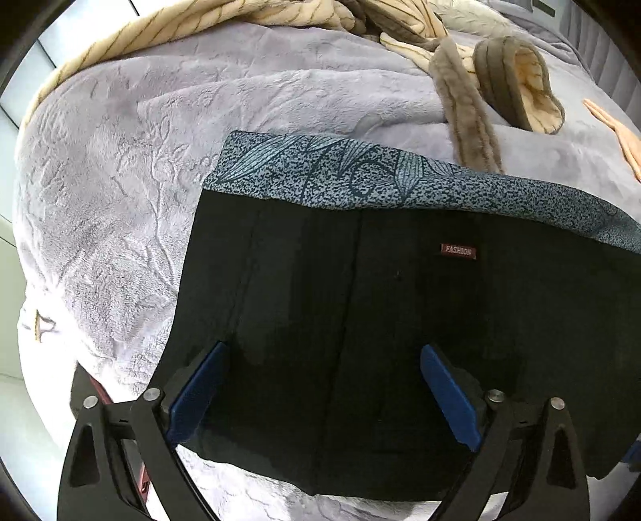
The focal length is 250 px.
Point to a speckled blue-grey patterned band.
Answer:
[361,176]

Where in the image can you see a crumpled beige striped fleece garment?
[517,80]

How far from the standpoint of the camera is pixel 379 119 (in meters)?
0.154

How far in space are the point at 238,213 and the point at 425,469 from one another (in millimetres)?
186

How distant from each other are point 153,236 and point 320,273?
0.399 ft

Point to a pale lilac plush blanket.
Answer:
[112, 209]

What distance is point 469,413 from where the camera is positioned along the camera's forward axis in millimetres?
62

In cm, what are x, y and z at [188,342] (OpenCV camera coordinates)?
(-7.8, 4.2, 12.5)

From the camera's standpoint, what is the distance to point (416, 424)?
0.337ft

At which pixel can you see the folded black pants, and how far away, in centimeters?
(361, 321), 12.0 centimeters

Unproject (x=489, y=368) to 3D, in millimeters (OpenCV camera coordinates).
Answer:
(91, 53, 103)

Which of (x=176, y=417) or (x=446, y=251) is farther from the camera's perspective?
(x=446, y=251)

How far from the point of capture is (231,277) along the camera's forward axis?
0.132m

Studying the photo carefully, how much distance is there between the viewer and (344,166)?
0.139 metres

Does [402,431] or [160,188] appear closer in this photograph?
[402,431]

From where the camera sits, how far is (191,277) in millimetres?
136

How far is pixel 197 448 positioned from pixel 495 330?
0.615ft

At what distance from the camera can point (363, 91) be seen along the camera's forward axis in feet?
0.510

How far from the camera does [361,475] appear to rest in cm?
9.8

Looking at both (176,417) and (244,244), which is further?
(244,244)

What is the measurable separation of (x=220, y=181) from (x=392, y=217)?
11.3 cm
